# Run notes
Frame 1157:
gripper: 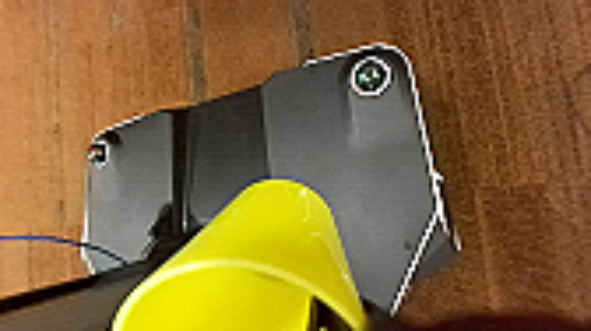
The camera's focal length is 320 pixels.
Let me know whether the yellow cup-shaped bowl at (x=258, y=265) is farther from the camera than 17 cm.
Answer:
No
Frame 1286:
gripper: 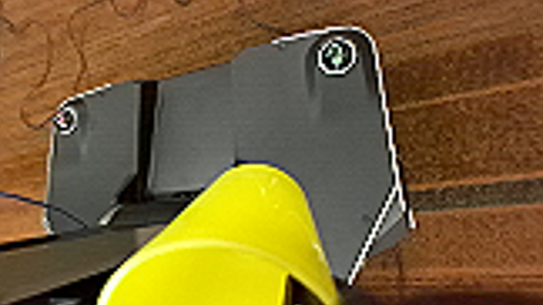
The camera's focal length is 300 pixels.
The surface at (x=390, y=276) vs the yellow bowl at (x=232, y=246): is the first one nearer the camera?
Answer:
No
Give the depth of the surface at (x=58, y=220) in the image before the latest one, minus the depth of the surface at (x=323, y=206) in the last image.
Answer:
66.4 cm
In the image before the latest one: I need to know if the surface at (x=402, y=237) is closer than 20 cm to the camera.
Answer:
No
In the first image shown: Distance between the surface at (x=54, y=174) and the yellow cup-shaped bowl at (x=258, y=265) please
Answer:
129.5 cm
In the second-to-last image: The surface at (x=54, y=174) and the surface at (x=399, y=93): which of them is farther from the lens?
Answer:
The surface at (x=54, y=174)
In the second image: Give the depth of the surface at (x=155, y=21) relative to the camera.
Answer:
89.1 cm
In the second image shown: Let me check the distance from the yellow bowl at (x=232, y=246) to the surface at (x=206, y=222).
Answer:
2.1 cm
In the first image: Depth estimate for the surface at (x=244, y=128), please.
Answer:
53.8 cm
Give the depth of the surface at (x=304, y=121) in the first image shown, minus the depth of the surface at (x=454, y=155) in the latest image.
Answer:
-14.8 cm
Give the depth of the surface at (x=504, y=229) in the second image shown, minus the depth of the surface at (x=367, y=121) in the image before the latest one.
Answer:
14.8 cm
